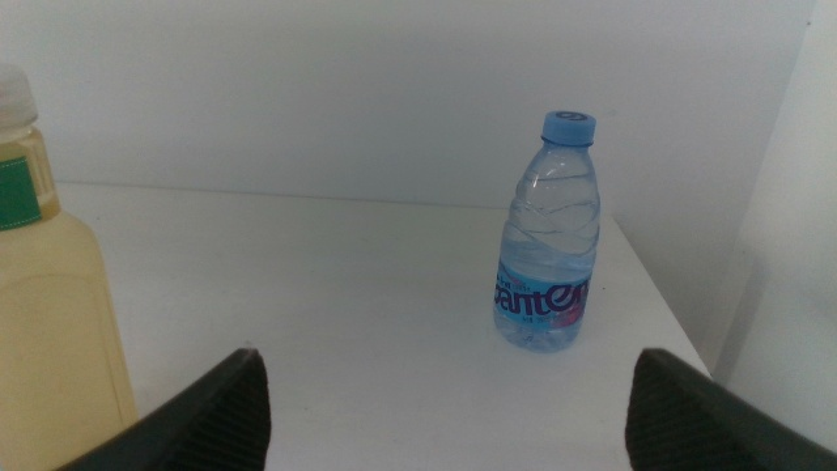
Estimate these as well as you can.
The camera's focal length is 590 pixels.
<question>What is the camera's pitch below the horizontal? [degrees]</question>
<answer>27°</answer>
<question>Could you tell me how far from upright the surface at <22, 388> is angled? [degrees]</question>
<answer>4°</answer>
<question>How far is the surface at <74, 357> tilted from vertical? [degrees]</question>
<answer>3°</answer>
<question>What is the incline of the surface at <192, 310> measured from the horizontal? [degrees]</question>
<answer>0°</answer>
